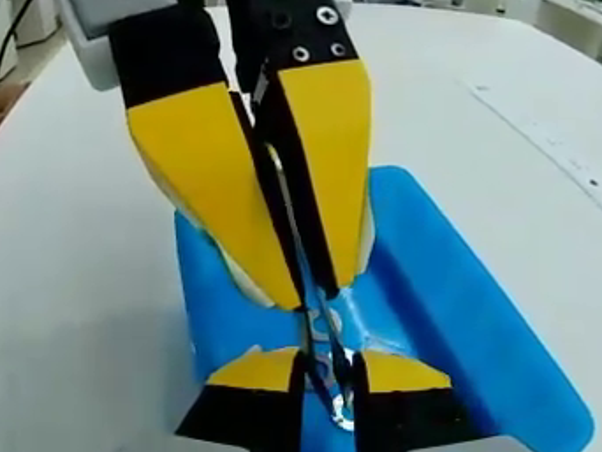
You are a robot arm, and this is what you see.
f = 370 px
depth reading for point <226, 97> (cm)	6.7
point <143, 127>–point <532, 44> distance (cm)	89.2
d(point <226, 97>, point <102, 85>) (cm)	3.4
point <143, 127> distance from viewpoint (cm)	6.3
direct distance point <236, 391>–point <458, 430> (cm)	5.2
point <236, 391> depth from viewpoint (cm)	8.4
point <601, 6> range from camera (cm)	308.5
